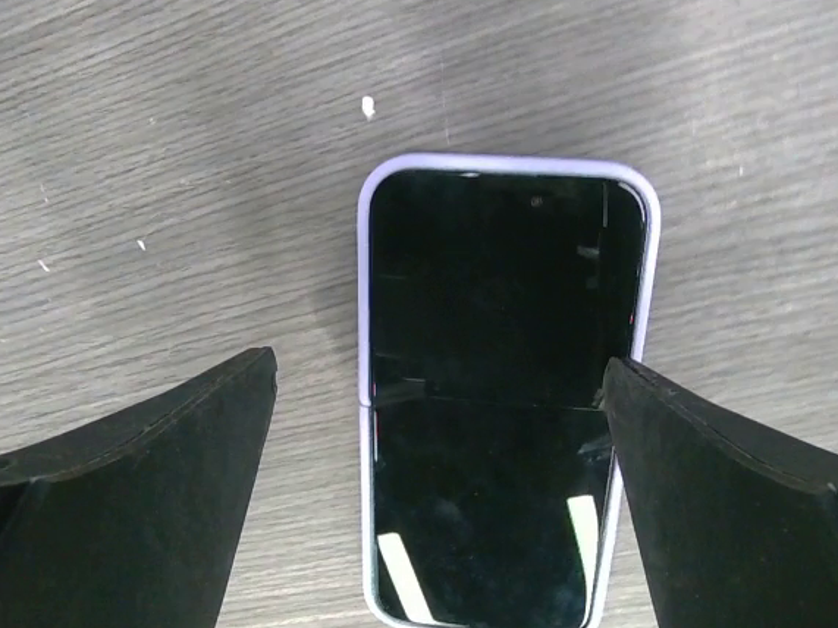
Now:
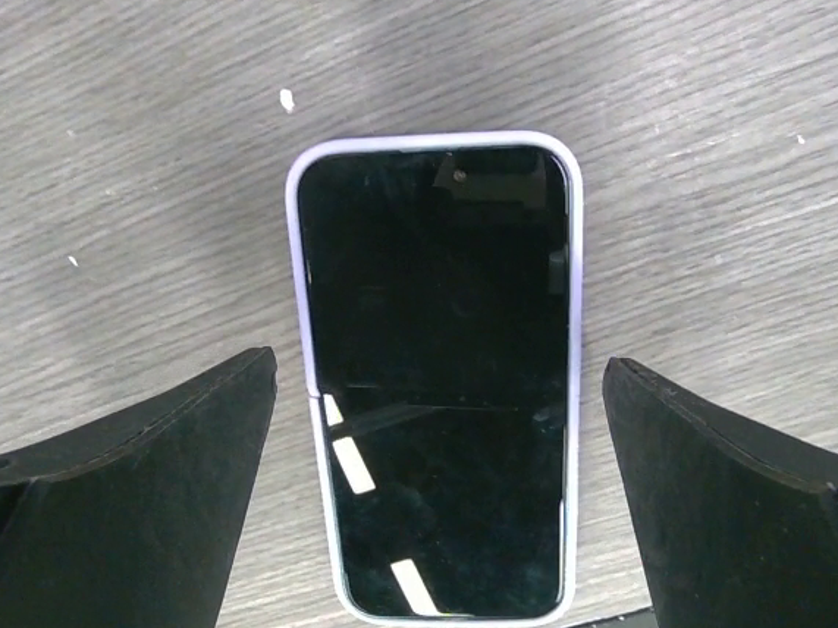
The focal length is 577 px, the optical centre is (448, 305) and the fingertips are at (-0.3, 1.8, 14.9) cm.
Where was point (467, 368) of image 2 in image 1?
[520, 391]
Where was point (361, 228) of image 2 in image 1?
[432, 242]
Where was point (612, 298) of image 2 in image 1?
[674, 335]
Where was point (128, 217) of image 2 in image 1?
[199, 208]
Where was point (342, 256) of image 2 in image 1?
[409, 265]
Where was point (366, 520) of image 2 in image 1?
[401, 526]
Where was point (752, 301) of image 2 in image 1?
[818, 353]
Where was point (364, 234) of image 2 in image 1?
[434, 248]
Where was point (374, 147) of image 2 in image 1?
[456, 165]
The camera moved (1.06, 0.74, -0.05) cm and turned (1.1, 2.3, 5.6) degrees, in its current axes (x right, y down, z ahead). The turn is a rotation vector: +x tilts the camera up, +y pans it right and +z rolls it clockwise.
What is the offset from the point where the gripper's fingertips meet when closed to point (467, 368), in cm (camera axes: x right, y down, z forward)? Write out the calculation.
Match in image 1: (520, 391)
Lens distortion: small
With the camera's turn undone = (520, 391) rotated by (-1.1, -2.3, -5.6) degrees = (505, 396)
Parallax in x = 505 − 467 = 38 px
Pixels from centre = 505 − 448 = 57 px
Depth = (focal length × move right − pixels from centre × move ahead) / parallax = (577 × 1.06 − 57 × (-0.05)) / 38 = (611.62 − (-2.85)) / 38 = 614.47 / 38 = 16.2 cm
Right of the camera = (x − centre x) × depth / focal length = (467 − 448) × 16.2 / 577 = 0.5 cm
Down from the camera = (y − centre y) × depth / focal length = (368 − 305) × 16.2 / 577 = 1.8 cm
Offset = (right, down, depth) − fingertips = (0.5, 1.8, 16.2) − (-0.3, 1.8, 14.9) = (0.8, 0.0, 1.3) cm
Between the fingers? maybe
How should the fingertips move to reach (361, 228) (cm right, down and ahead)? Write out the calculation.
Match in image 1: (432, 242)
Lens distortion: small
With the camera's turn undone = (432, 242) rotated by (-1.1, -2.3, -5.6) degrees = (403, 256)
Parallax in x = 403 − 361 = 42 px
Pixels from centre = 403 − 448 = -45 px
Depth = (focal length × move right − pixels from centre × move ahead) / parallax = (577 × 1.06 − (-45) × (-0.05)) / 42 = (611.62 − 2.25) / 42 = 609.37 / 42 = 14.5 cm
Right of the camera = (x − centre x) × depth / focal length = (361 − 448) × 14.5 / 577 = -2.2 cm
Down from the camera = (y − centre y) × depth / focal length = (228 − 305) × 14.5 / 577 = -1.9 cm
Offset = (right, down, depth) − fingertips = (-2.2, -1.9, 14.5) − (-0.3, 1.8, 14.9) = (-1.9, -3.7, -0.4) cm
Between the fingers? no
